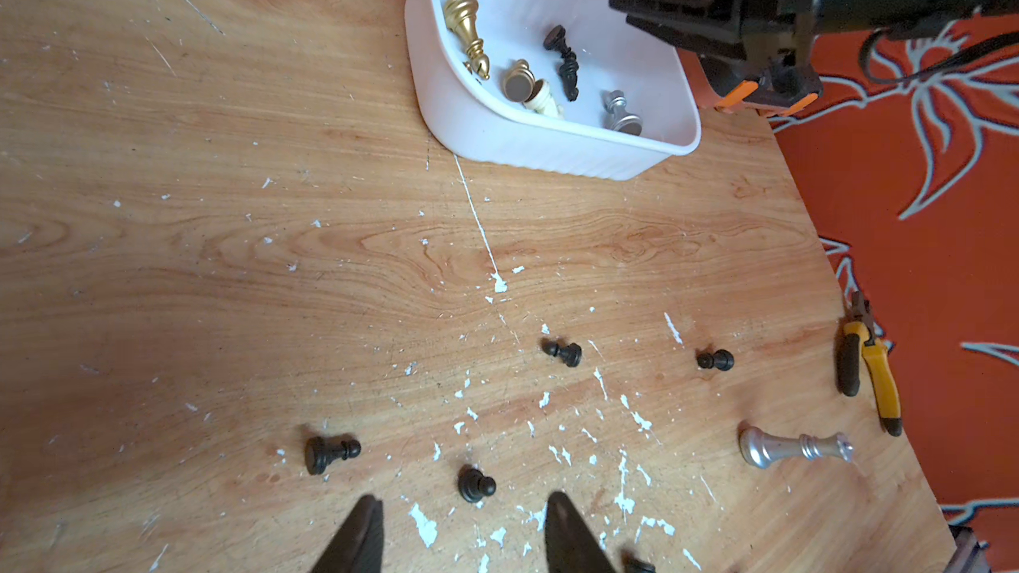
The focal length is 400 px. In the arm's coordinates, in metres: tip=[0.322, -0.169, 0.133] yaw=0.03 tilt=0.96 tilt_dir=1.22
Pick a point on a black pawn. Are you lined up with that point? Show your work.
Black pawn: pixel (475, 484)
Where the gripper would land if lowered vertically: (350, 488)
Offset right in the image ≈ 0.062 m
Offset up in the image ≈ 0.000 m
Image right, in the arm's axes = (cos(yaw), sin(yaw)) = (cos(0.03), sin(0.03)) = (1.000, 0.030)
Image up, in the arm's axes = (-sin(yaw), cos(yaw)) = (-0.030, 1.000)
Move = offset right × image right + offset up × image up = 0.062 × (1.000, 0.030) + 0.000 × (-0.030, 1.000) = (0.062, 0.002) m
New position = tip + move = (0.322, -0.169) + (0.062, 0.002) = (0.384, -0.167) m
Length of the move = √(0.062² + 0.002²) = 0.062 m
Lined up (within 0.02 m)? 0.062 ≥ 0.02, so no
